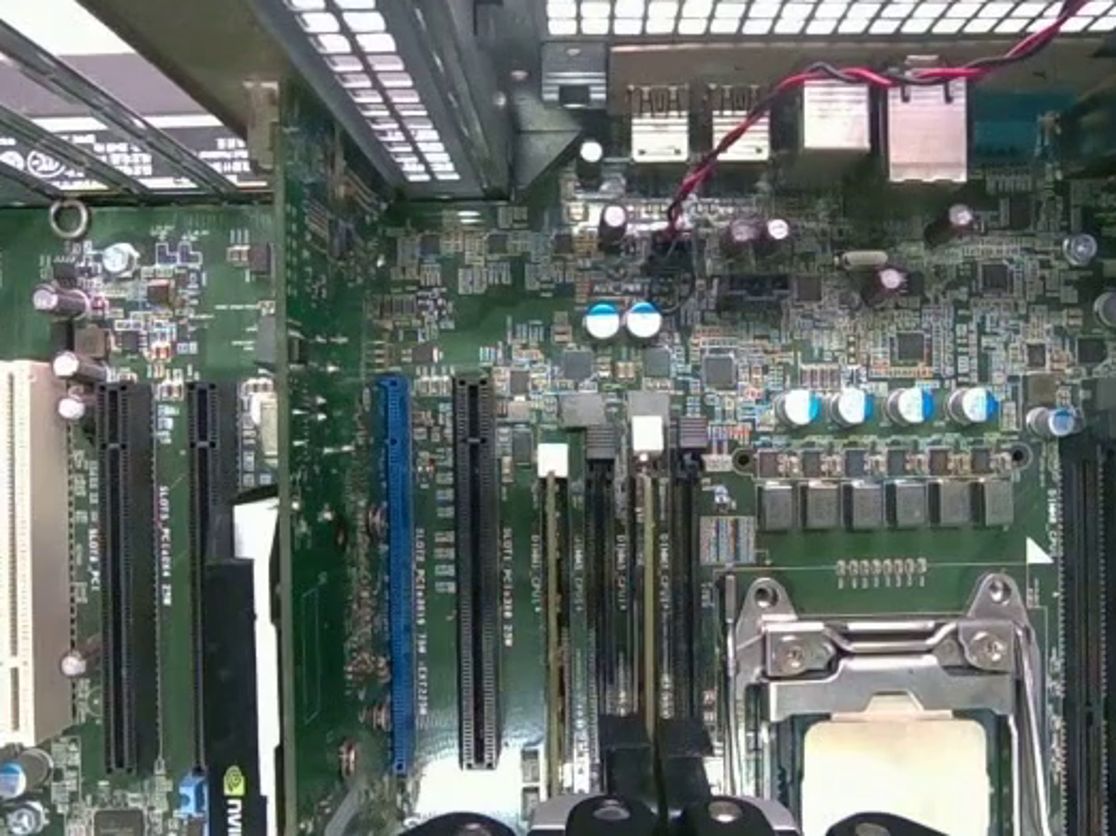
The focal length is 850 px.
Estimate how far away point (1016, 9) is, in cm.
15.5
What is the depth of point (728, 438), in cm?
20.1
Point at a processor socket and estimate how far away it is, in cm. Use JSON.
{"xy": [886, 749], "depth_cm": 19.4}
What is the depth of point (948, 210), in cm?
19.2
